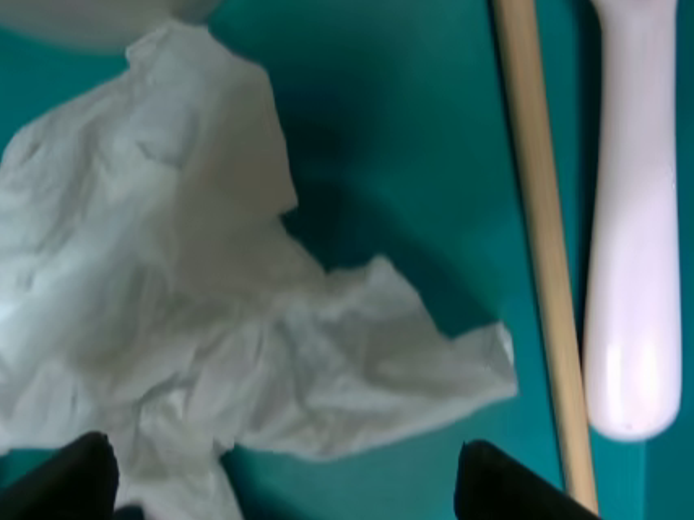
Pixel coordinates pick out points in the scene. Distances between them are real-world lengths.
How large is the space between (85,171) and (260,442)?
0.067 meters

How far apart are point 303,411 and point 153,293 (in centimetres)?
4.0

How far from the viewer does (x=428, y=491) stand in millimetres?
153

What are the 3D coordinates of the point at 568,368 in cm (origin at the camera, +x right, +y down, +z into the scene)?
(5.4, 2.7, 13.6)

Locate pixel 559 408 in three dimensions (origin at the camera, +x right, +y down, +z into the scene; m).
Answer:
(0.054, 0.039, 0.142)

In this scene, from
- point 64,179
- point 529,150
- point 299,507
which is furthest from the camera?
point 299,507

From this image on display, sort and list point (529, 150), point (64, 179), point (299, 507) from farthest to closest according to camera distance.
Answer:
1. point (299, 507)
2. point (529, 150)
3. point (64, 179)

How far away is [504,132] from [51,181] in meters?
0.095

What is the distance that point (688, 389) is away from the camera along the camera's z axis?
139 mm

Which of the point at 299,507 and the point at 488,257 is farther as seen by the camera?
the point at 299,507

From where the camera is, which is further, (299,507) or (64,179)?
(299,507)

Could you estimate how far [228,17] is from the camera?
0.110 metres

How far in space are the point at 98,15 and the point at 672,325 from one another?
0.474ft

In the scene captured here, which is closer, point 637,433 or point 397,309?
point 397,309

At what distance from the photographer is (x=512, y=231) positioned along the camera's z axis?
0.128 m

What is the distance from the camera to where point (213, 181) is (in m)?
0.100

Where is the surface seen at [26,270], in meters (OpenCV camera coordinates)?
(-0.068, 0.002, 0.104)

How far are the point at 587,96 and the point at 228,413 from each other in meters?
0.102

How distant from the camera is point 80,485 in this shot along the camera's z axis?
0.246 ft

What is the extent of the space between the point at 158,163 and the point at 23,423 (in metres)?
0.071

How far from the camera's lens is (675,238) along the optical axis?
123mm

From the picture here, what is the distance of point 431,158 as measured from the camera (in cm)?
12.2

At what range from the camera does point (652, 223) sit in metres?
0.120
